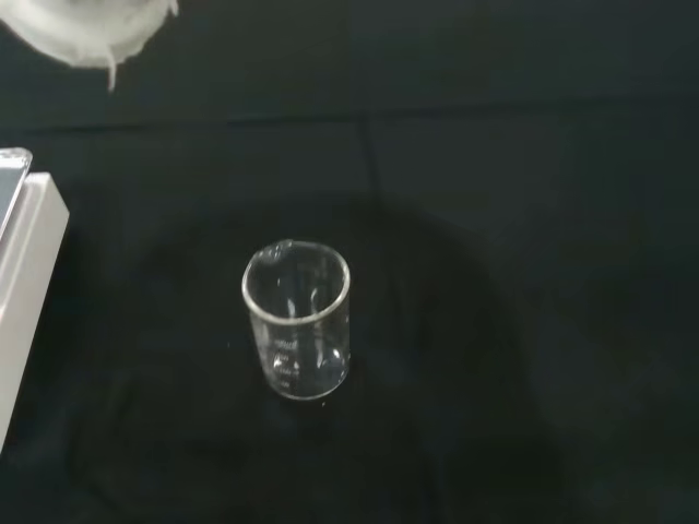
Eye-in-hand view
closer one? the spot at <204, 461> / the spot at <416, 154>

spot at <204, 461>

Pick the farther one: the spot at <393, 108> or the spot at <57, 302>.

spot at <393, 108>

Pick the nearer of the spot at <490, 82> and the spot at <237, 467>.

spot at <237, 467>

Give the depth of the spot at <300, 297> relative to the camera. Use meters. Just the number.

0.464

